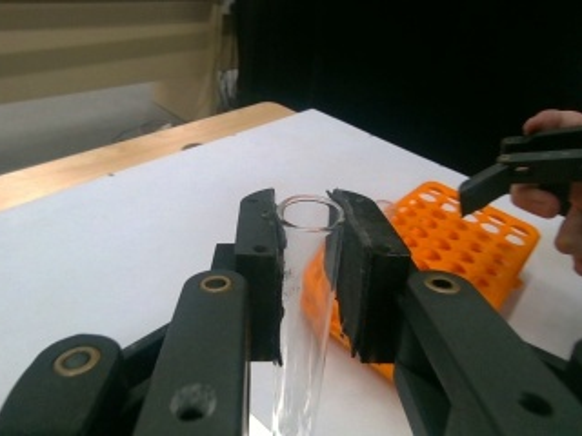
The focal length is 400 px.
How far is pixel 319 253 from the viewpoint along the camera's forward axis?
90 mm

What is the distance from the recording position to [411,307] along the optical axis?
73 mm

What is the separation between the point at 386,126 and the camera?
1.31m

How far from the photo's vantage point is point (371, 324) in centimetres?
8.4

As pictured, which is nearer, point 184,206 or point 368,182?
point 184,206

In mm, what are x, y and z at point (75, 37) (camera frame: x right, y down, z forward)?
(-794, -668, 1394)

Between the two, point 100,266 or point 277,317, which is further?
point 100,266

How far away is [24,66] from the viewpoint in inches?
51.98

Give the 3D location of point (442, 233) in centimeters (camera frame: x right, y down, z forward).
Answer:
(14.1, 1.4, 37.9)

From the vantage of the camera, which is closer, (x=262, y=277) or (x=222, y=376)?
(x=222, y=376)

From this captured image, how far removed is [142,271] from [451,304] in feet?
1.05

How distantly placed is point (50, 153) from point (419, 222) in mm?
1771

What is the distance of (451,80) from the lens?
1.11 metres

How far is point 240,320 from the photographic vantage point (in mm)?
63

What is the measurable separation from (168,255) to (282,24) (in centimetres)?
129.7

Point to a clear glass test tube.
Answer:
[302, 300]

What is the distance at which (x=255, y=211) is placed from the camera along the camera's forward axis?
0.10 metres

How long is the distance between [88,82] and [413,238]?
1574 millimetres
